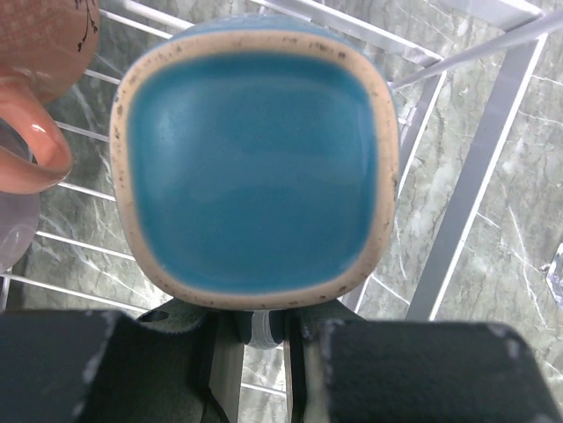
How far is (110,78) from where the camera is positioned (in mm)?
192

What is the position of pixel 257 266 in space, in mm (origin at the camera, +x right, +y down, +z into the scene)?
(-5, 11, 73)

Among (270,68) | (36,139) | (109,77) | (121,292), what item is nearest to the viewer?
(270,68)

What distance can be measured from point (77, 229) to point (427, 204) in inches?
8.64

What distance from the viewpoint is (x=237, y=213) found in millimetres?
70

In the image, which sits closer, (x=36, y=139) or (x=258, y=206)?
(x=258, y=206)

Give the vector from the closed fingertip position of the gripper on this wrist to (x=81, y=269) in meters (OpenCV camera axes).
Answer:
(-0.119, 0.017, 0.064)

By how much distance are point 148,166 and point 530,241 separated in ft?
0.847

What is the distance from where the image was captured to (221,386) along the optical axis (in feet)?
0.260

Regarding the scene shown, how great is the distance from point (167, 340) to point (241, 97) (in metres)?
0.044

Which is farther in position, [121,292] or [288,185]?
[121,292]

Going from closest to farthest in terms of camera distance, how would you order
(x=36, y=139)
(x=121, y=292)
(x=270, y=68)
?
(x=270, y=68) < (x=36, y=139) < (x=121, y=292)

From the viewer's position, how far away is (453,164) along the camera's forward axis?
218mm

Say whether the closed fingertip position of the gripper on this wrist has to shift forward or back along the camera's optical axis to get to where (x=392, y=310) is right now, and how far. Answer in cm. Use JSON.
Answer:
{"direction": "forward", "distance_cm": 8.6}

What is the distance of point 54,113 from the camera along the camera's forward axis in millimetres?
194

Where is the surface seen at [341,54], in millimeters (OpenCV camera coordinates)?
(11, -28, 61)

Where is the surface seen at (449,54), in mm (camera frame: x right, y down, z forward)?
(102, -96, 205)

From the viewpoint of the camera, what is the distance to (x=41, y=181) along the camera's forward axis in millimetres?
111

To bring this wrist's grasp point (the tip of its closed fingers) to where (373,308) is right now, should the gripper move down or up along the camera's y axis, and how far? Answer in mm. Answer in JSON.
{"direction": "down", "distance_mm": 47}

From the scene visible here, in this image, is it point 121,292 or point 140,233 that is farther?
point 121,292

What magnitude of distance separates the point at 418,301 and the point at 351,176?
78 mm

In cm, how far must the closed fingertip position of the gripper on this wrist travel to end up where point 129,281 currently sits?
11.5

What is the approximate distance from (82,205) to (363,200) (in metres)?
0.194

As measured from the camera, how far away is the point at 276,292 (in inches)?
2.87

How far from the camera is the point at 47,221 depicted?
20.6 cm

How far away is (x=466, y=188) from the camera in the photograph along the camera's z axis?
11.6cm
